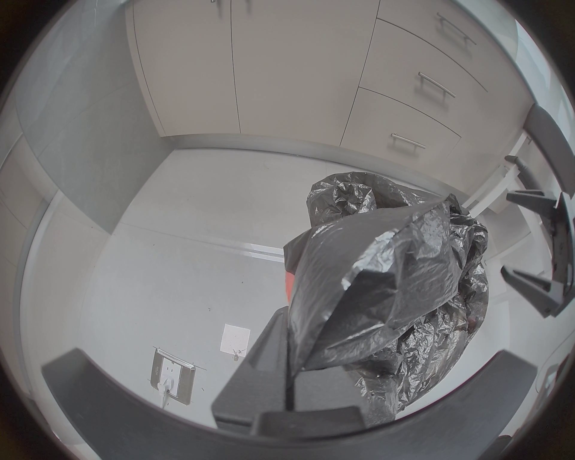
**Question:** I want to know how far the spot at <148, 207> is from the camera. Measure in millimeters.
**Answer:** 454 millimeters

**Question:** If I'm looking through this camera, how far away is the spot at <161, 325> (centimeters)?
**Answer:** 28.5 centimeters

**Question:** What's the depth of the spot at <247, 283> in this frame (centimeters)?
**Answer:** 36.7 centimeters

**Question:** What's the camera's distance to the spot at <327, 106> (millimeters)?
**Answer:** 398 millimeters

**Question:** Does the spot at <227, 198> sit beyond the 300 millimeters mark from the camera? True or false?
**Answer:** true

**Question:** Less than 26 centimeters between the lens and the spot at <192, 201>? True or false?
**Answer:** false

